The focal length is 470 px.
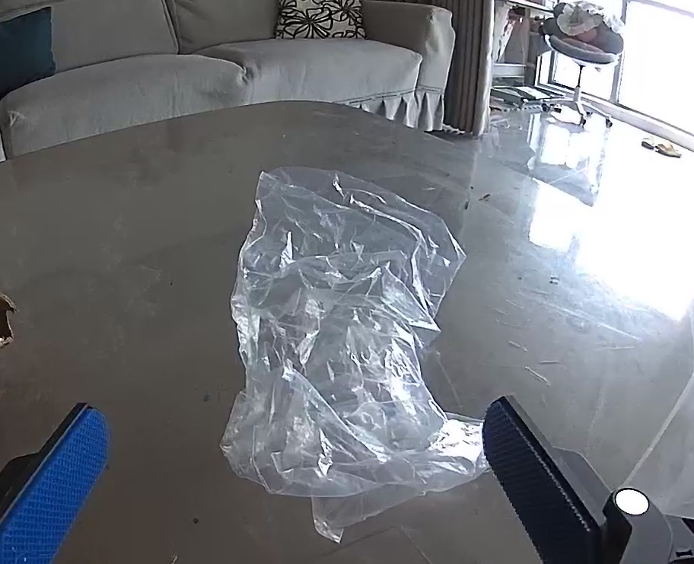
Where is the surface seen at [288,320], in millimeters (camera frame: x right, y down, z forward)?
(-24, 16, 193)

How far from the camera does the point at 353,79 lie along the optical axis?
1.514 metres

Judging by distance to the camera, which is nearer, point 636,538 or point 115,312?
point 636,538

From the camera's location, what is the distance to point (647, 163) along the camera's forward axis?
6.991ft

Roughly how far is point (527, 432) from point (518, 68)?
371.2cm

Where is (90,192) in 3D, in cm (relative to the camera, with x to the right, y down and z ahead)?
(-24.7, -8.8, 39.9)

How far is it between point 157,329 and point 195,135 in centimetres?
38.6

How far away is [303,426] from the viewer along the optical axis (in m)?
0.163

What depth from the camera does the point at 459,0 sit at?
1745 millimetres

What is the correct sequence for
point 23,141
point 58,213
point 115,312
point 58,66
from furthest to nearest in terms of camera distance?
point 58,66 → point 23,141 → point 58,213 → point 115,312

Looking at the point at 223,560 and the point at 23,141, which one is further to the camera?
the point at 23,141

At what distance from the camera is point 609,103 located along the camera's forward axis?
10.072ft

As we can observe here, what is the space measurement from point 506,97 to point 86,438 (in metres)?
3.199

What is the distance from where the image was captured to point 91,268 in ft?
0.957

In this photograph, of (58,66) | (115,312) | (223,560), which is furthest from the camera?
(58,66)

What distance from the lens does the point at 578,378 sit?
0.231 metres

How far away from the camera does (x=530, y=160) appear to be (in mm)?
1886

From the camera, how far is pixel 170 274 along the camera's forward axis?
0.290m

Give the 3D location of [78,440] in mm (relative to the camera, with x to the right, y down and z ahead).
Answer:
(-58, 35, 87)

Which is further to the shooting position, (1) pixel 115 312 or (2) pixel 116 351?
(1) pixel 115 312

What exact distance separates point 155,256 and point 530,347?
0.251m

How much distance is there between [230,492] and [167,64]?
1.333 metres

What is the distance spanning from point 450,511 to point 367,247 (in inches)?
4.84
